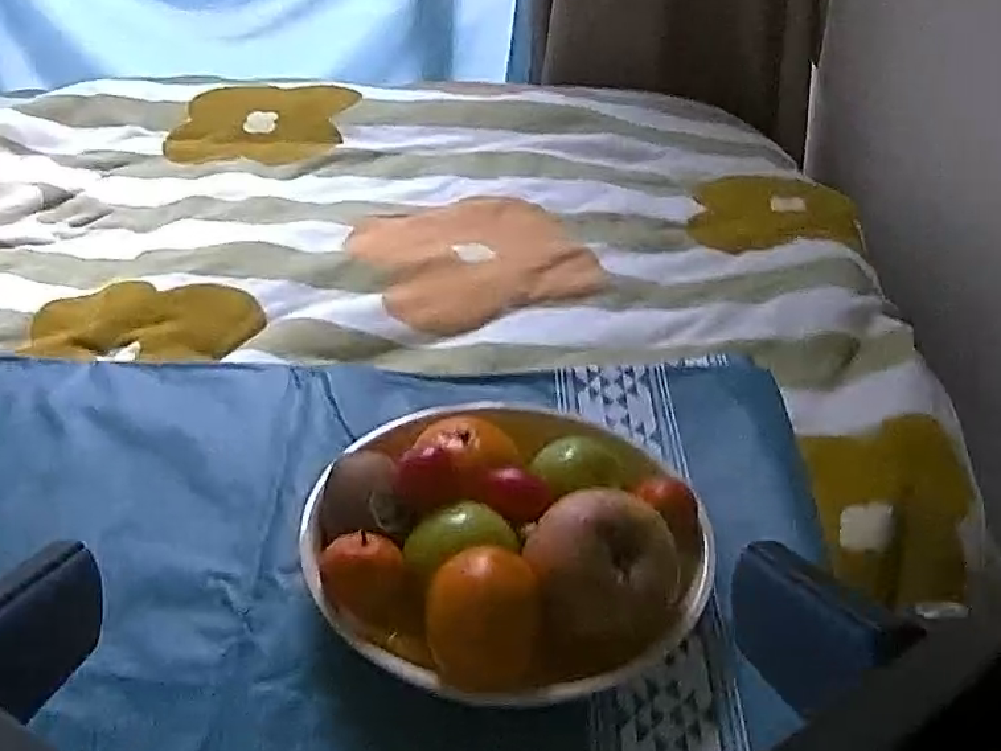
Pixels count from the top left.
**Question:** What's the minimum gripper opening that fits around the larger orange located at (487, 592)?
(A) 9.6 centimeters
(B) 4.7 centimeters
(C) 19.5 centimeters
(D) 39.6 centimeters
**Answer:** B

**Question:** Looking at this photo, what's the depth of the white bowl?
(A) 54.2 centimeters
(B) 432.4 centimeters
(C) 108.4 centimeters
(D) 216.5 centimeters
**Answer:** A

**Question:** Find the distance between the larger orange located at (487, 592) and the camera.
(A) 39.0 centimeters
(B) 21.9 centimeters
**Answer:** A

